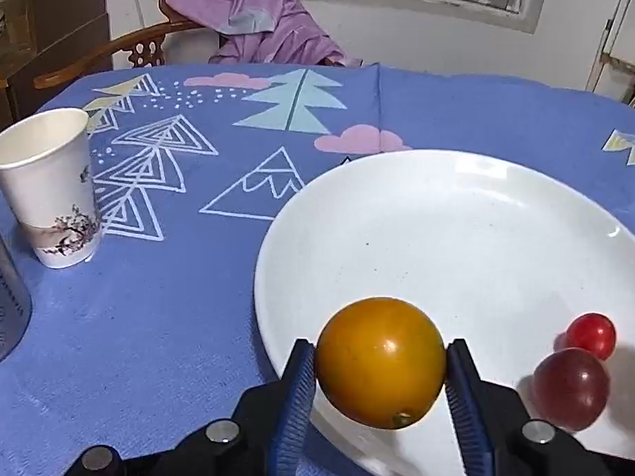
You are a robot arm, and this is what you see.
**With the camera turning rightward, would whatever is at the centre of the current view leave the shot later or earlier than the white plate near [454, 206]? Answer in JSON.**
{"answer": "earlier"}

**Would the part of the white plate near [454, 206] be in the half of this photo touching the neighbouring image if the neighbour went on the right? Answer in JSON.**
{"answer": "yes"}

